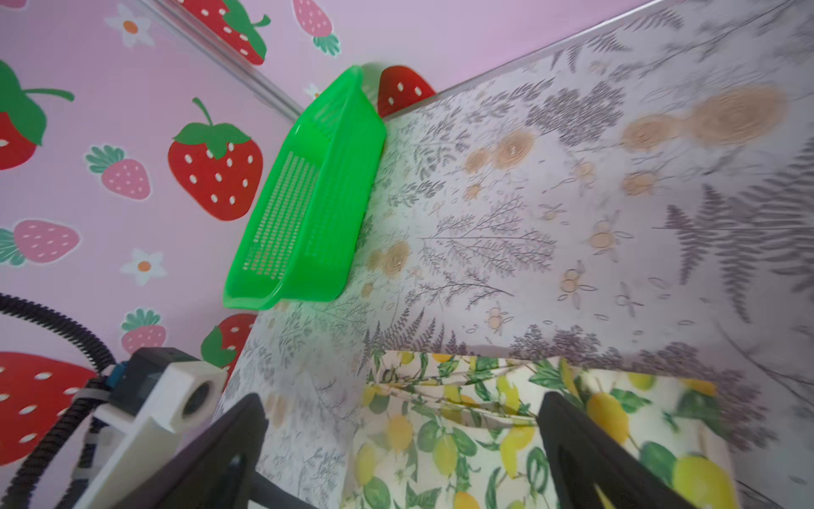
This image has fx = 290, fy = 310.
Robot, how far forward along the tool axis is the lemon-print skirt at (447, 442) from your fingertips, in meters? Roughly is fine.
0.06
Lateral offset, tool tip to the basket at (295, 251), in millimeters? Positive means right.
-124
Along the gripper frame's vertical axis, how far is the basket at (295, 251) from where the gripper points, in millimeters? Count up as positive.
-60
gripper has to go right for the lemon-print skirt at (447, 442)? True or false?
True
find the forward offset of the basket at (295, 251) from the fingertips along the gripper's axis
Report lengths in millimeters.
227
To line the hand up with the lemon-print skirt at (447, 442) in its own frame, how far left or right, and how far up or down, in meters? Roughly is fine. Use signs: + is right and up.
(0.03, -0.12)
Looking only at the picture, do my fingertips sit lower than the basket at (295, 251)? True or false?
True
